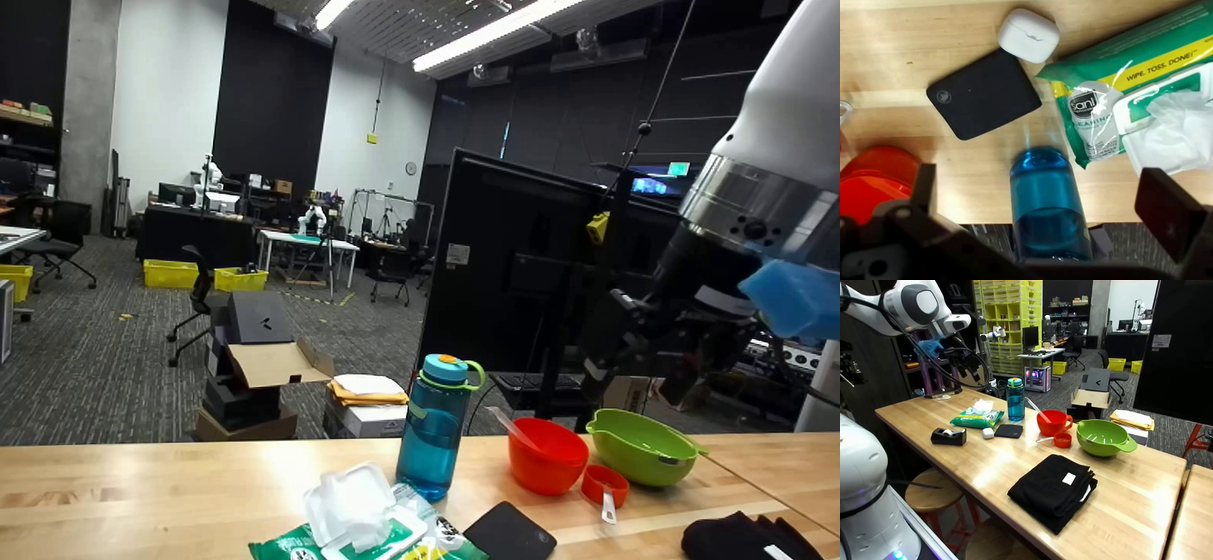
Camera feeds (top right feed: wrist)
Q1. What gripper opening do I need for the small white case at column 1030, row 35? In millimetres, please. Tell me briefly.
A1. The breadth of the small white case at column 1030, row 35 is about 63 millimeters.

